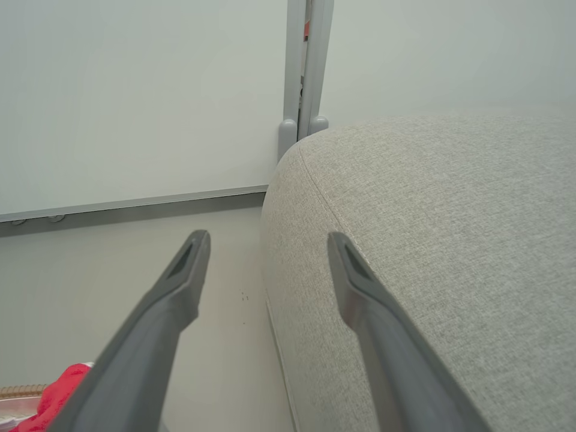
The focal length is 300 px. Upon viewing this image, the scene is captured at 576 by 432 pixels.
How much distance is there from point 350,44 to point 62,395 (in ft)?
2.24

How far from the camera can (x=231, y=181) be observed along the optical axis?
2.277 feet

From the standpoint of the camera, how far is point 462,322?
0.543 ft

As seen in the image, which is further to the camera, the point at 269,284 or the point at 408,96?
the point at 408,96

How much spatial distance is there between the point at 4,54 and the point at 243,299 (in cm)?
59.2

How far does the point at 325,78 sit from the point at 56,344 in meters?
0.71

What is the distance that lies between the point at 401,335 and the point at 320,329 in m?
0.17

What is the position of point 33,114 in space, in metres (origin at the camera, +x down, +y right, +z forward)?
(-0.191, -0.469, 0.500)

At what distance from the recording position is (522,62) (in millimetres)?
669

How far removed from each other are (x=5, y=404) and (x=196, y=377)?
0.25 meters

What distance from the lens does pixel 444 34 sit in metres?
0.60

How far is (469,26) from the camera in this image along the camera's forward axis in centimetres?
59.9

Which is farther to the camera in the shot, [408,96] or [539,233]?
[408,96]

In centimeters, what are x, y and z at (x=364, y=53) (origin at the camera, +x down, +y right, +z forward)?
(-30.7, 14.4, 59.0)

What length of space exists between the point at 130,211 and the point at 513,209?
0.80m

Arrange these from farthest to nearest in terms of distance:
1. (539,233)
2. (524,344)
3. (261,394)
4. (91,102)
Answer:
1. (91,102)
2. (261,394)
3. (539,233)
4. (524,344)

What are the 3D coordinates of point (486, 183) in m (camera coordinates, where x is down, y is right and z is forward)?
(-0.025, 0.153, 0.241)

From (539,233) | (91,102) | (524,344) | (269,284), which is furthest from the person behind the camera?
(91,102)

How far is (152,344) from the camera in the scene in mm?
63

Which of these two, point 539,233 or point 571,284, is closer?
point 571,284

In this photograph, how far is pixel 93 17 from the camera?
448 mm

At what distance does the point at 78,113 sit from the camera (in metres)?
0.52

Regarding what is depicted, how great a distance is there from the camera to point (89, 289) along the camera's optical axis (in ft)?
1.83
